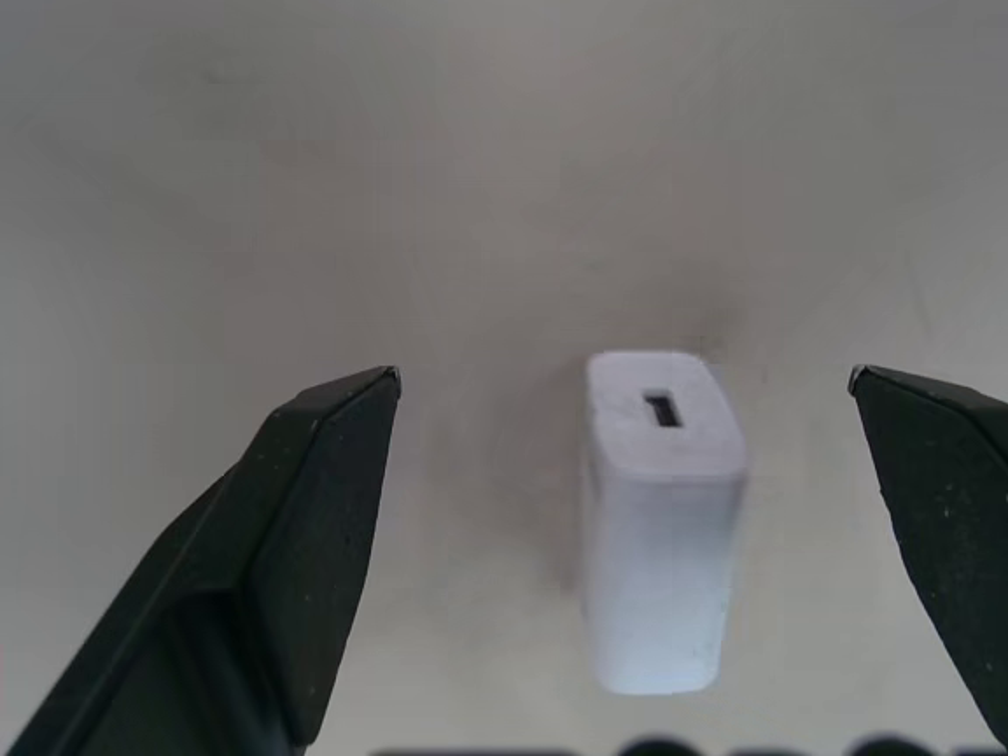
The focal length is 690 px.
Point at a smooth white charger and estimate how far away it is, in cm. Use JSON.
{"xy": [658, 522], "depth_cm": 9.5}
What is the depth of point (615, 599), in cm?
10.4
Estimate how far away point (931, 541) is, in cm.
8.2
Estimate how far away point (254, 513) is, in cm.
6.3
